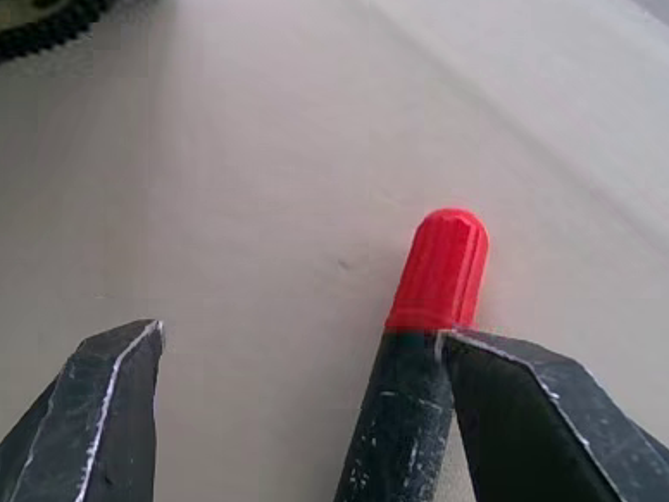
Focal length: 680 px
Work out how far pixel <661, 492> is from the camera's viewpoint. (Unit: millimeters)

63

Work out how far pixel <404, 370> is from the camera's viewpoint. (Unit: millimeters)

133

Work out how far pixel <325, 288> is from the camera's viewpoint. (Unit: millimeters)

153

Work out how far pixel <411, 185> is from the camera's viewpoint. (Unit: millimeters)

167

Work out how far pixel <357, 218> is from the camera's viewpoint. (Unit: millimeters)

162

